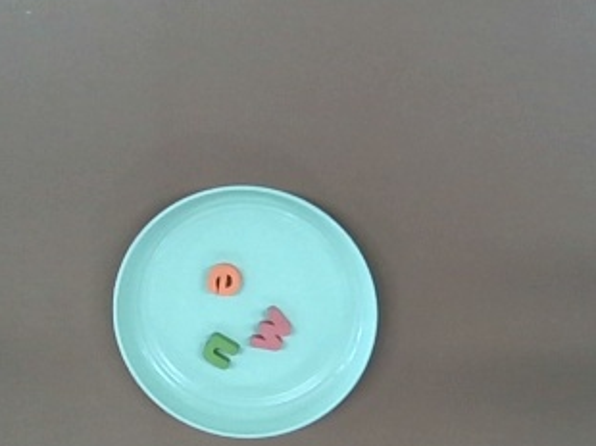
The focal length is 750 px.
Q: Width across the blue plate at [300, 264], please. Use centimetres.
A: 19.7
